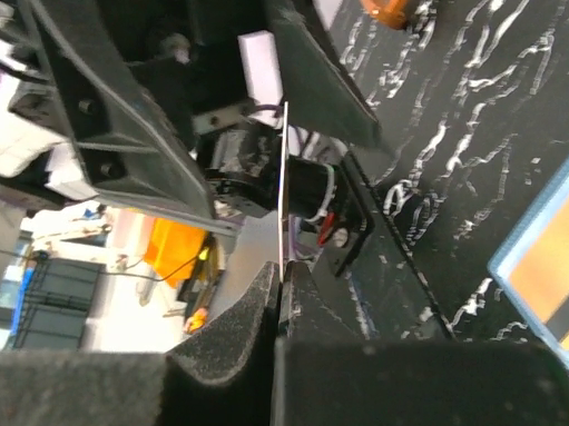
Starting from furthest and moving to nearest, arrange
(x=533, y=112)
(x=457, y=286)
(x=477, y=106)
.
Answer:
(x=477, y=106), (x=457, y=286), (x=533, y=112)

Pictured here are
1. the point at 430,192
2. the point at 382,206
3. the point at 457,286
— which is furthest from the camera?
the point at 382,206

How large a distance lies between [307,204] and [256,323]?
15.77 inches

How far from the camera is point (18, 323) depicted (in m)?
2.640

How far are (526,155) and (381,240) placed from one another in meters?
0.157

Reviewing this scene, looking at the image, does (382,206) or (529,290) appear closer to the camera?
(529,290)

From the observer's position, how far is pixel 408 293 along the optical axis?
1.177 feet

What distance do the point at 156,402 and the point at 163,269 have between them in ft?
3.390

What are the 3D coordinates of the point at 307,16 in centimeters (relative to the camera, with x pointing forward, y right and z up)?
(23.6, 1.2, 9.6)

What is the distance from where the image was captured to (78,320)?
104.70 inches

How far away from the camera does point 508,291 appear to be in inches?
10.24

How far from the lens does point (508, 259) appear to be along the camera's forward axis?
26.2 cm

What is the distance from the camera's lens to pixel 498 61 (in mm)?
326

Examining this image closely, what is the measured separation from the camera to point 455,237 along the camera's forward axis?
322mm

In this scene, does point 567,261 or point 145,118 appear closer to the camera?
point 145,118

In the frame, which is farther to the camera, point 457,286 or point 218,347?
point 457,286

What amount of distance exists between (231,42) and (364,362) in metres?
0.242

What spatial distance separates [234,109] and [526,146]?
6.88 inches

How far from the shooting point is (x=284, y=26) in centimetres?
24.2

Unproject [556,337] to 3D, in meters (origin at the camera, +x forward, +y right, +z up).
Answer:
(0.220, 0.129, -0.059)

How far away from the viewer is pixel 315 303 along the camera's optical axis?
0.340 feet

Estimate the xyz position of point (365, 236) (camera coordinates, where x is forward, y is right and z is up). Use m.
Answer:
(0.438, 0.075, -0.021)

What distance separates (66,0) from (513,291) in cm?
24.8
